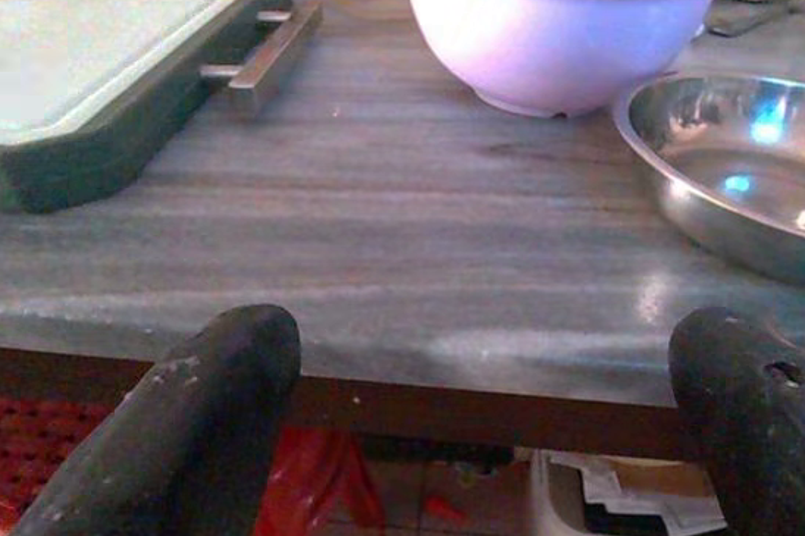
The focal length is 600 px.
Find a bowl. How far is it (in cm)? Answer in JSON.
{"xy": [561, 21], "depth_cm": 22.1}
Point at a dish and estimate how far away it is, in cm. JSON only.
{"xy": [782, 175], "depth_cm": 23.9}
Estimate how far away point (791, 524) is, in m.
0.07
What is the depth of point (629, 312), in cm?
17.9
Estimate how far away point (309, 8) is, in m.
0.35
